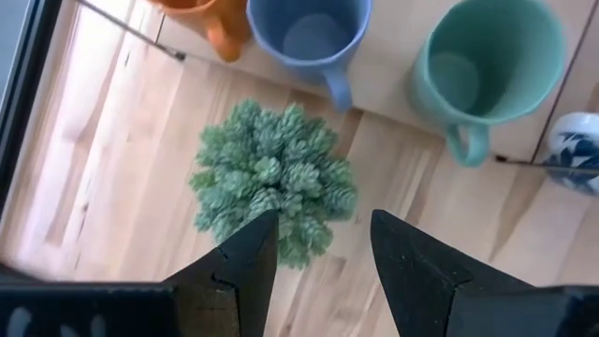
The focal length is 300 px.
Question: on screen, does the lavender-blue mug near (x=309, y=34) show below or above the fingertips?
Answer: above

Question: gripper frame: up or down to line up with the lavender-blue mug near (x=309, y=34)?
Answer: up

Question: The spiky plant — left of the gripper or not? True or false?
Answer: true

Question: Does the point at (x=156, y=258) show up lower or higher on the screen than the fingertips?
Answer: lower

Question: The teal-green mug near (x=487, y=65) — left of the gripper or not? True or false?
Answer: false

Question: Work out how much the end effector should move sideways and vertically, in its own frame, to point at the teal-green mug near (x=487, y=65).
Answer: right 0.153 meters, then up 0.053 meters

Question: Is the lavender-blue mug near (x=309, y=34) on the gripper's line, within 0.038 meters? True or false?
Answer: false

